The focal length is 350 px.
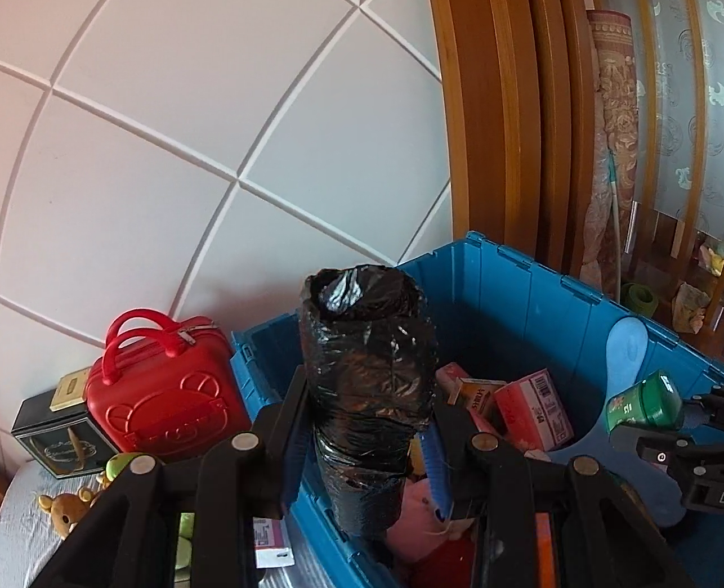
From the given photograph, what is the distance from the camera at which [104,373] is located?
452 mm

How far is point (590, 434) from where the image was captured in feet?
1.061

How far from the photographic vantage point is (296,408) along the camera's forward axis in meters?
0.093

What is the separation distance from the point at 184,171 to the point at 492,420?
2.147 feet

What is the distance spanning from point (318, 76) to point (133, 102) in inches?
13.34

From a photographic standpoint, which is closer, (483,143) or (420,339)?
(420,339)

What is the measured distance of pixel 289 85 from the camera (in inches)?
21.05

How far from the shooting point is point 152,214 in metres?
0.525

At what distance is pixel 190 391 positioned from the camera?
0.509m

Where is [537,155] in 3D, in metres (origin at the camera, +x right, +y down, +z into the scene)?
(0.398, -0.311, 0.665)

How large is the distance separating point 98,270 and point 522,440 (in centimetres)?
76.0

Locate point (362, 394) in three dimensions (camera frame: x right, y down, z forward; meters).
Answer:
(0.000, 0.029, 0.096)

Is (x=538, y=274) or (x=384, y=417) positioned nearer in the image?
(x=384, y=417)

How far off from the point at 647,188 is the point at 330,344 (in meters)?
1.472

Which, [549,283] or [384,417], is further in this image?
[549,283]

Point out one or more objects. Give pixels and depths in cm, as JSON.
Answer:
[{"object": "blue bin", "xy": [531, 302], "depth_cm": 46.0}, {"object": "red case", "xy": [165, 398], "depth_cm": 48.9}, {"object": "black wrapped roll", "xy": [368, 392], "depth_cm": 9.6}]

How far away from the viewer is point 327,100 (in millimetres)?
578

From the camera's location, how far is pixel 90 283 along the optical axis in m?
0.511
